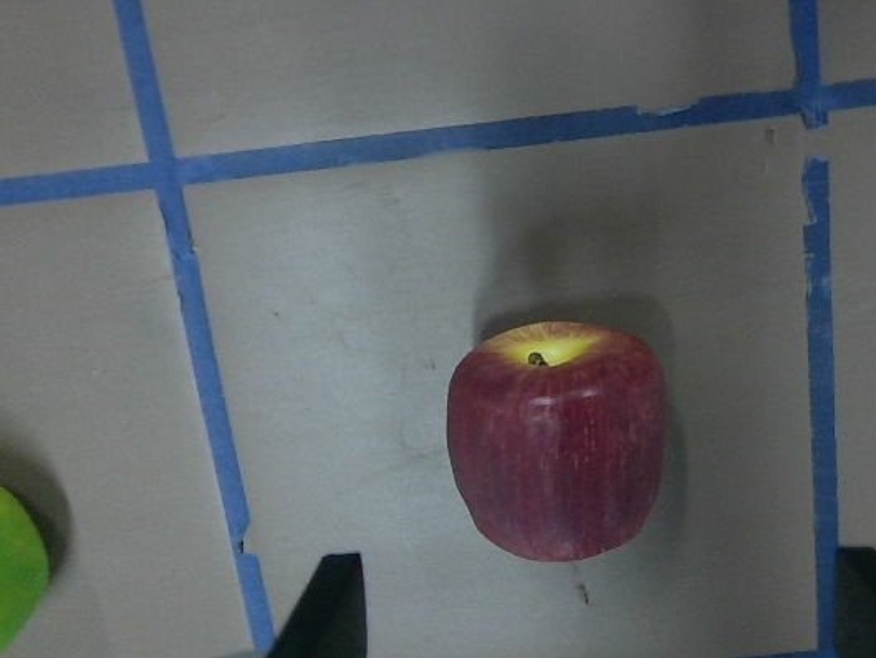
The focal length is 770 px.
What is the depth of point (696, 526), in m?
0.32
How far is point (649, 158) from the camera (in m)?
0.28
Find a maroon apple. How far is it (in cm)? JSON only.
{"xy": [557, 421], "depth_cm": 23.2}
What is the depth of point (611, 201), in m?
0.29
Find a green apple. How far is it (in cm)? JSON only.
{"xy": [24, 557], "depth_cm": 29.6}
